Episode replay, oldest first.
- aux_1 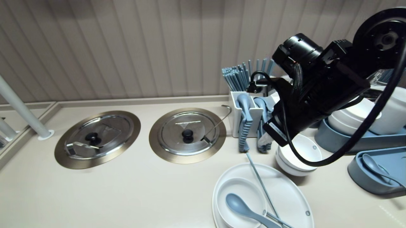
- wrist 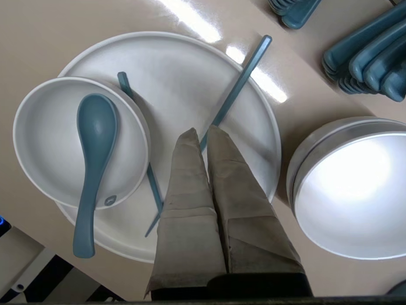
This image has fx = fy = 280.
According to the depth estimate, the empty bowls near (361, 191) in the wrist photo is 25.5 cm from the camera.
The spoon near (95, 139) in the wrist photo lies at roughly 25.7 cm from the camera.
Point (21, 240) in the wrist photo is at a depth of 40.5 cm.
